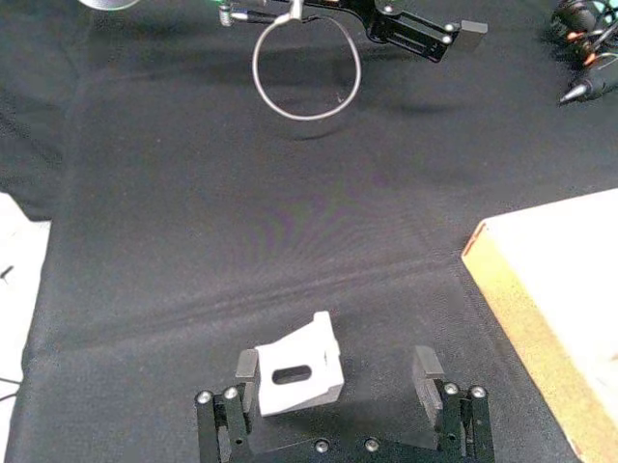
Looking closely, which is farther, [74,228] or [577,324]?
[74,228]

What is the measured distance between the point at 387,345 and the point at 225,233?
5.07 inches

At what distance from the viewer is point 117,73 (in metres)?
0.370

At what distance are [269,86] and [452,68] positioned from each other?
19.1 cm

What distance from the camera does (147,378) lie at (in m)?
0.205

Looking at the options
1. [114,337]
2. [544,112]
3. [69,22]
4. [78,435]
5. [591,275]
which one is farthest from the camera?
[69,22]

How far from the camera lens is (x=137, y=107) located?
34.0 centimetres

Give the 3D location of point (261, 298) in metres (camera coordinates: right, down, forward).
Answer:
(-0.029, 0.041, 0.235)

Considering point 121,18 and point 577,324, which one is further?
point 121,18

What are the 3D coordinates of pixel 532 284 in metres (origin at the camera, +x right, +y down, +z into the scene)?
(0.144, 0.033, 0.243)

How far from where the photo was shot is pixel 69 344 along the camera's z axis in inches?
8.47

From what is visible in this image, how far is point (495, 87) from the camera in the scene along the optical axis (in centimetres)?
37.3

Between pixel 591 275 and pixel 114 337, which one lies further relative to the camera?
pixel 591 275

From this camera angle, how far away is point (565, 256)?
0.256 m

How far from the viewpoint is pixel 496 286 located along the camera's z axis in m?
0.223

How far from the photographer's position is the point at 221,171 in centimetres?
29.7

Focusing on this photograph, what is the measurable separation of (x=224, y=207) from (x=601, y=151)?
0.319 meters

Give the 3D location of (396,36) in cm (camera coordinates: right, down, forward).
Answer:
(5.9, -13.2, 25.3)

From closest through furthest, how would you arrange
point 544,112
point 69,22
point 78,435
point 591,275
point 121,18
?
point 78,435 → point 591,275 → point 544,112 → point 121,18 → point 69,22

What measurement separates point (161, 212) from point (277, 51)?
0.743 feet

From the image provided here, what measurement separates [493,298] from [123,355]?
219 mm

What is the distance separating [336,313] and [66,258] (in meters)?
0.180

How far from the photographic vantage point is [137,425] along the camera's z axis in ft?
0.629
